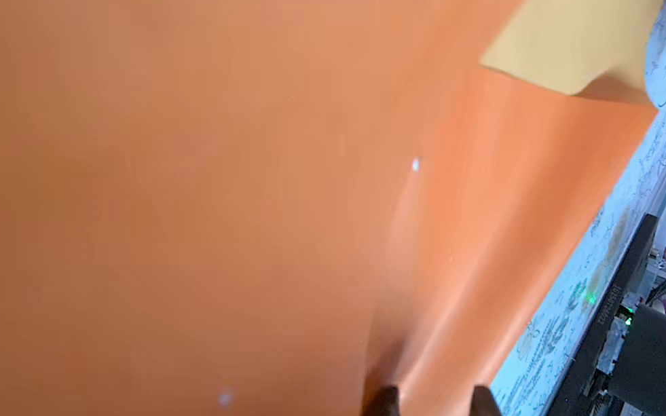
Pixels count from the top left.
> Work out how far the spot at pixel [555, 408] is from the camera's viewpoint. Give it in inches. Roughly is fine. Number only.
10
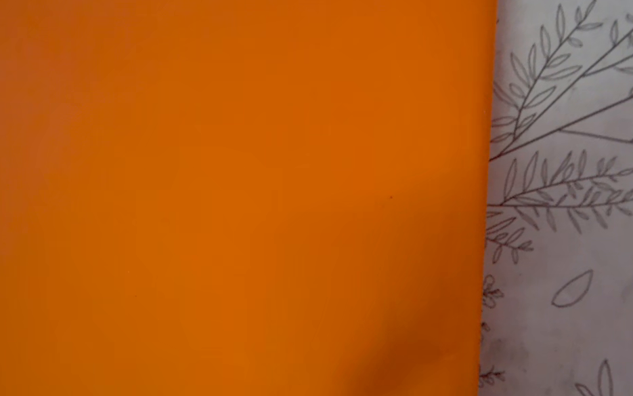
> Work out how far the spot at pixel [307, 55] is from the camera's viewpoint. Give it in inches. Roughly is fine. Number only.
5
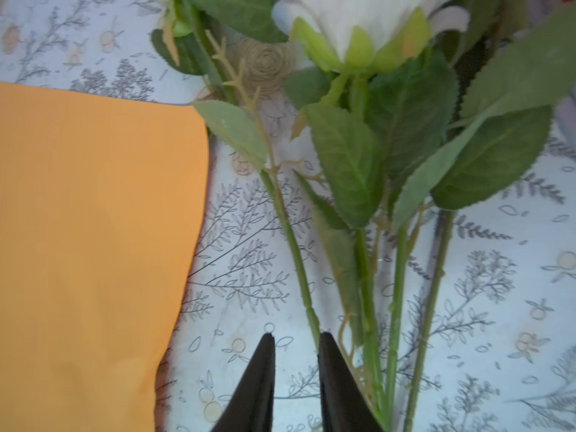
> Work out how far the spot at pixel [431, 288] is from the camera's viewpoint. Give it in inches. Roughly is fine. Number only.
5
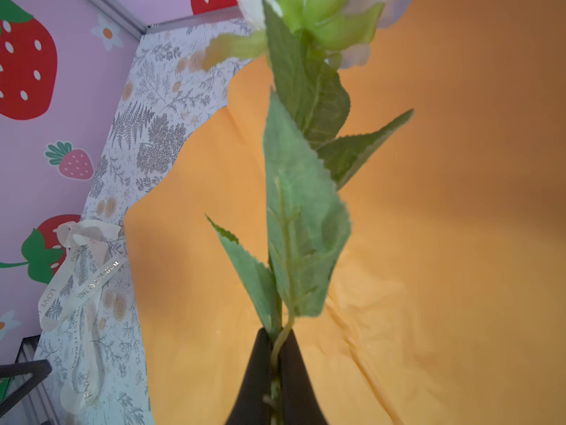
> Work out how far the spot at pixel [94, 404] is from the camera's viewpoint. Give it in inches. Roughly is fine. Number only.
15
